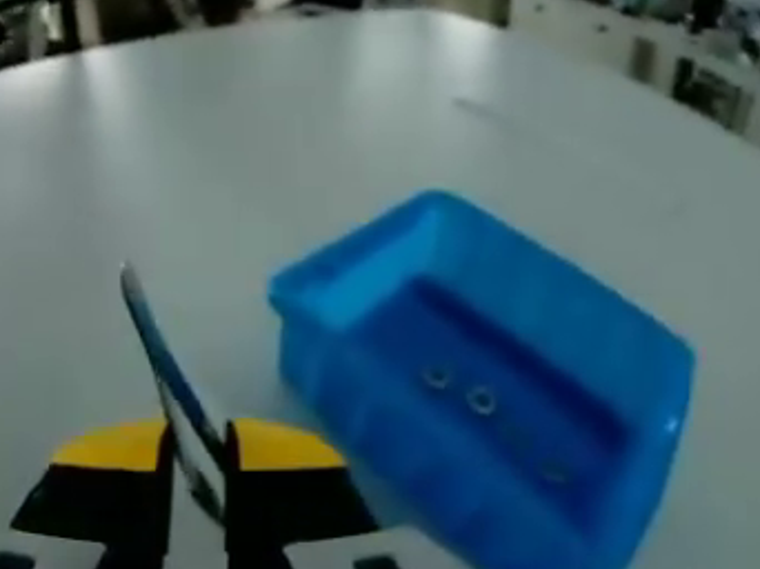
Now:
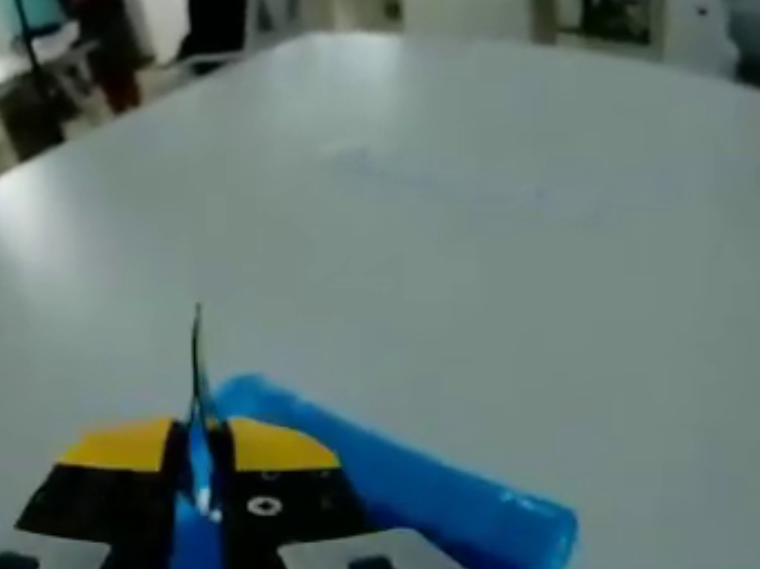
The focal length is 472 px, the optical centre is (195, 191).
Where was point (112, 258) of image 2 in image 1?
[260, 117]
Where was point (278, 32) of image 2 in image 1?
[396, 3]
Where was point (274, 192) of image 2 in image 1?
[411, 107]
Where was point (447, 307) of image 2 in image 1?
[562, 222]
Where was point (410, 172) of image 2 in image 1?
[527, 127]
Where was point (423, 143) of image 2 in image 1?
[538, 112]
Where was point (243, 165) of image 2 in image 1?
[379, 83]
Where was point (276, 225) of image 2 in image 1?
[416, 129]
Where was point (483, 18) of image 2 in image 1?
[582, 56]
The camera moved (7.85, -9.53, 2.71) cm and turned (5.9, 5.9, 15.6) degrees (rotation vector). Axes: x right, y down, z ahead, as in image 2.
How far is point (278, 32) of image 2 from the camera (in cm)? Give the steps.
Same point in image 1: (396, 3)
Lens distortion: too large to triangulate
Estimated depth ≈ 182.8 cm
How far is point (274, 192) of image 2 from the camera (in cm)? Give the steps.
Same point in image 1: (411, 107)
Lens distortion: too large to triangulate
Estimated depth ≈ 46.9 cm
